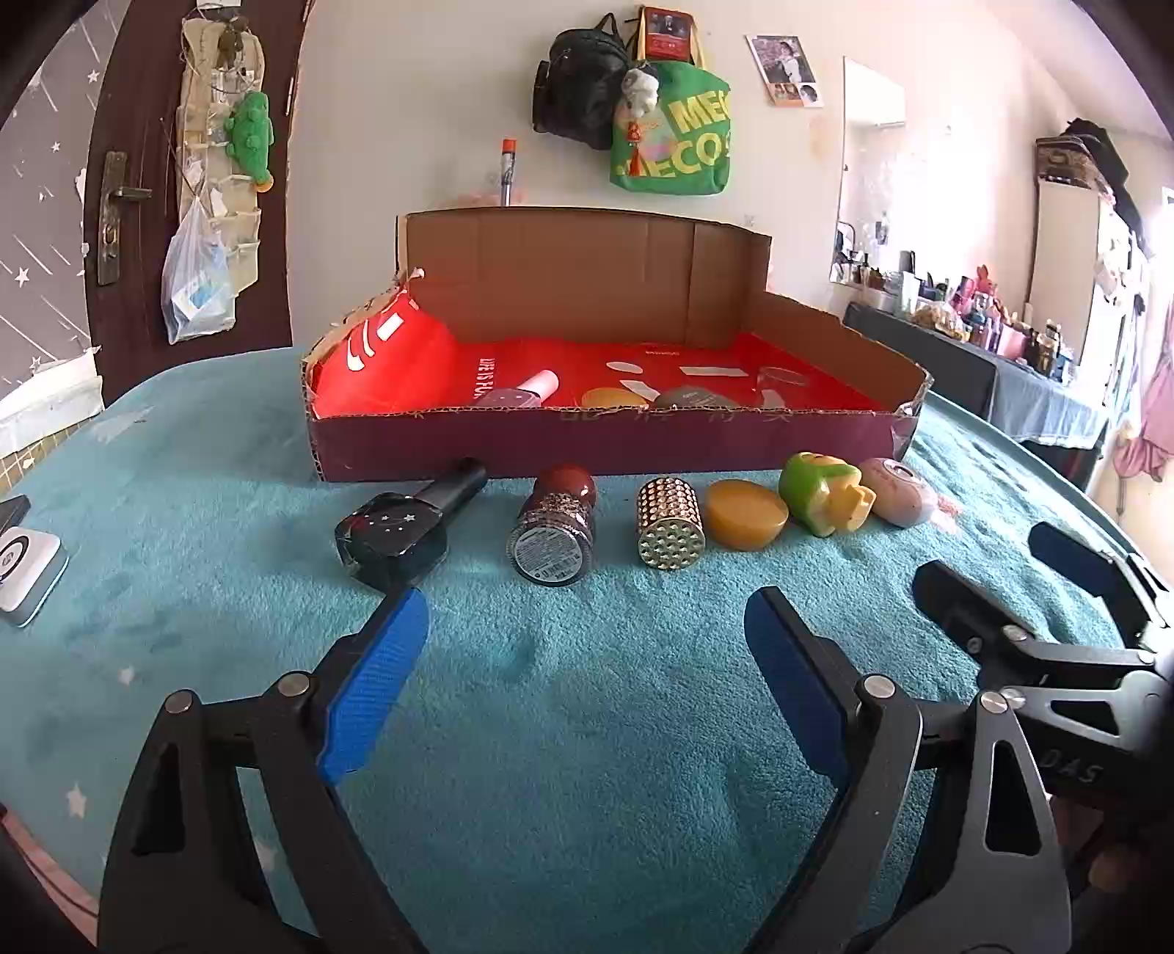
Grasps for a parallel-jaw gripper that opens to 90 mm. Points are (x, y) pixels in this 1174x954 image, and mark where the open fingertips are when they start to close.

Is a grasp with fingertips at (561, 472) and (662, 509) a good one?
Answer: No

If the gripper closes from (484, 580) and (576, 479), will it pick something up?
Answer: No

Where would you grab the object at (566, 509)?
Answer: [[507, 525], [611, 534]]

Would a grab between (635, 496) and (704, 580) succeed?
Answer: Yes

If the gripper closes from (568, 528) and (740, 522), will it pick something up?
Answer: No

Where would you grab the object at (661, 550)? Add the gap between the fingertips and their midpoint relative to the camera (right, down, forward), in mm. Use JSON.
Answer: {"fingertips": [[605, 530], [717, 536]], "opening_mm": 46, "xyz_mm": [31, 26, 177]}

